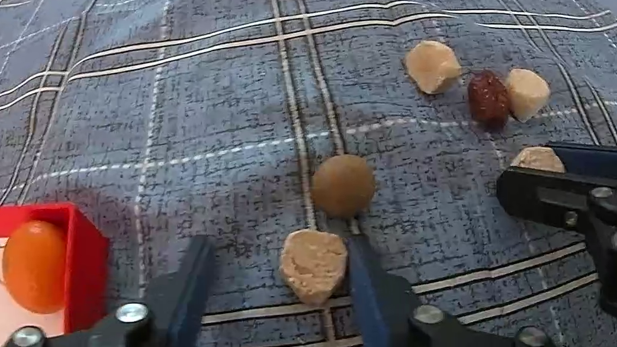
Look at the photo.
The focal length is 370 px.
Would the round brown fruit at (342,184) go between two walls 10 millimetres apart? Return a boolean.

False

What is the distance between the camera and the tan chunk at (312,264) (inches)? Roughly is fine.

Roughly 4 inches.

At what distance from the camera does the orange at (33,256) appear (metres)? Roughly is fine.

Roughly 0.10 metres.

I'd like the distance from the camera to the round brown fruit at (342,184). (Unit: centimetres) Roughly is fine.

Roughly 12 centimetres.

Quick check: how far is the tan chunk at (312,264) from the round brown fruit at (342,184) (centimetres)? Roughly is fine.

Roughly 3 centimetres.

